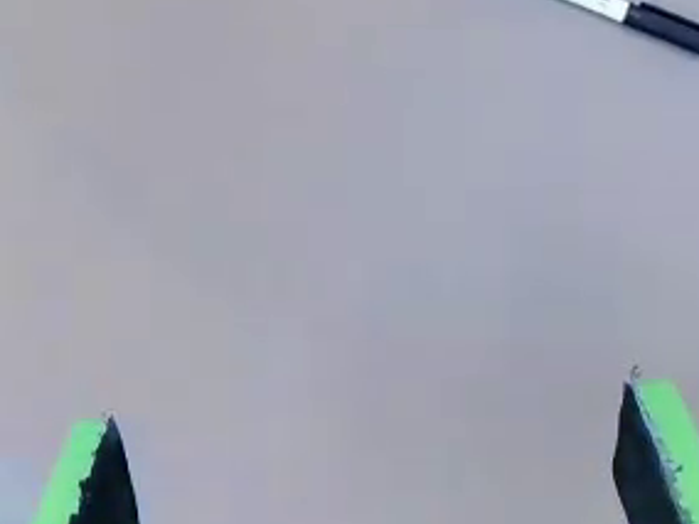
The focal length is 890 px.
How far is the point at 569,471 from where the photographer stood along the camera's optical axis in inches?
18.91

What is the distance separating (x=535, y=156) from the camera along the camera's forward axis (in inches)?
18.52

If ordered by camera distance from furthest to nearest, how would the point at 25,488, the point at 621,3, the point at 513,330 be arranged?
the point at 25,488 > the point at 513,330 > the point at 621,3

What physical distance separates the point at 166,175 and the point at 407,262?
0.490ft

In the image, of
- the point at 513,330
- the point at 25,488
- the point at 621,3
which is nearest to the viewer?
the point at 621,3

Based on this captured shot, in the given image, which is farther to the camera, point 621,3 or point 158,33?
point 158,33

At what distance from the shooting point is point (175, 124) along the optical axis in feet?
1.667

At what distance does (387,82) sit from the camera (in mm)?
482

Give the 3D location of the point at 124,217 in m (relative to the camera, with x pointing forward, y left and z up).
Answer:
(0.520, 0.134, 0.025)

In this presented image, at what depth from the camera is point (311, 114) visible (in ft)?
1.616

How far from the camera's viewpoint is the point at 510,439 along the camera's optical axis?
485 mm

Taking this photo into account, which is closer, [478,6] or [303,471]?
[478,6]

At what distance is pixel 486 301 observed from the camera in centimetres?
48.2

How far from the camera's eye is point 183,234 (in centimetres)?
51.3

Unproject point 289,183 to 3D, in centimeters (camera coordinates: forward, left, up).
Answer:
(49.8, 3.4, 4.4)

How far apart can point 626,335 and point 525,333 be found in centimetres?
5.5

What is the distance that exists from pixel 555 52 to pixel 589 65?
20 millimetres

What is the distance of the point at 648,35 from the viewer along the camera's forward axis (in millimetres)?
453

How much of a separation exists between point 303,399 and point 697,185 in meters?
0.248

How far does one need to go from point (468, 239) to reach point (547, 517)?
0.164 metres

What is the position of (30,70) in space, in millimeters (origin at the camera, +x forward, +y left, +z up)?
(525, 200, 118)

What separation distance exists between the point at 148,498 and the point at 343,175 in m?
0.232

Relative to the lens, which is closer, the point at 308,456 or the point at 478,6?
the point at 478,6
